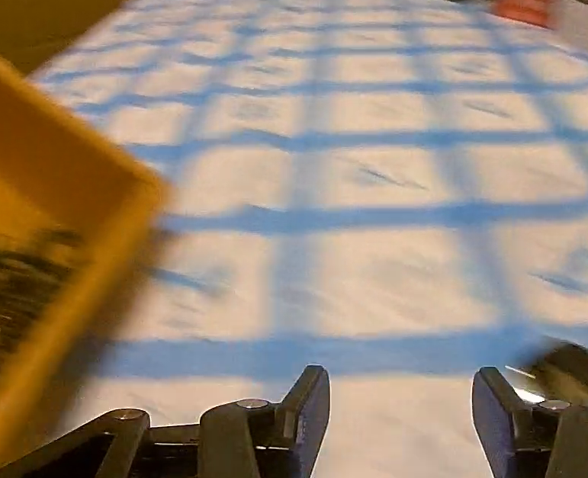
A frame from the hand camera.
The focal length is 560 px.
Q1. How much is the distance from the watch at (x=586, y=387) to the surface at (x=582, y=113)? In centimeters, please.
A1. The distance is about 36.3 centimeters.

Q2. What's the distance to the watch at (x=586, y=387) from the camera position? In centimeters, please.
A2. Looks like 19.8 centimeters.

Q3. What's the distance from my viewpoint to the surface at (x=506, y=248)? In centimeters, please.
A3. It's about 32.7 centimeters away.

